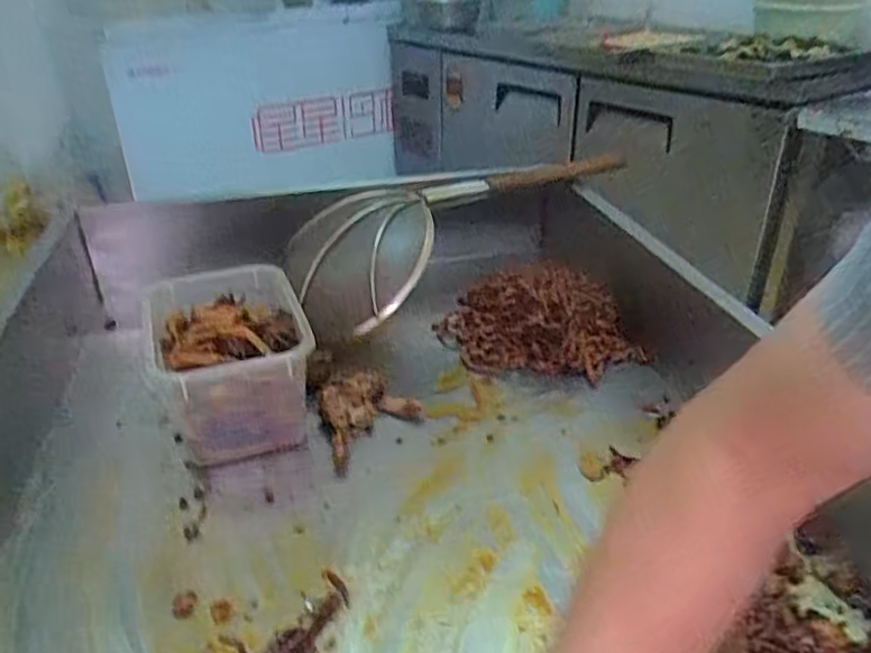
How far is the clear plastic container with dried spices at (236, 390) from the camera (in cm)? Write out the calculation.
Edges: (229, 267), (227, 463)
Physical span ~ 21.5 cm
Apparent span = sqrt((229 - 227)**2 + (463 - 267)**2) = 196 px
Focal length ~ 690 px
Depth = focal length * physical span / apparent span = 690 * 21.5 / 196 = 75.7 cm
